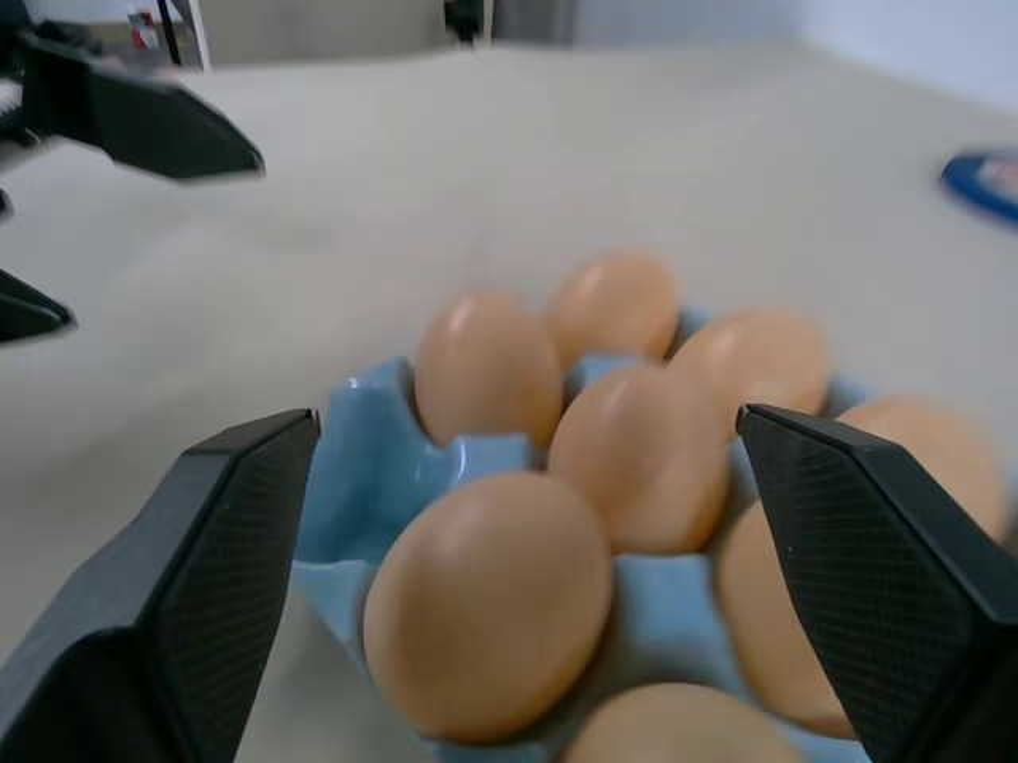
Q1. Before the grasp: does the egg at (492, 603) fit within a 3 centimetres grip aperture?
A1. No

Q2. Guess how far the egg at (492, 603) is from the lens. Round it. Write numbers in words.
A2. Eleven centimetres

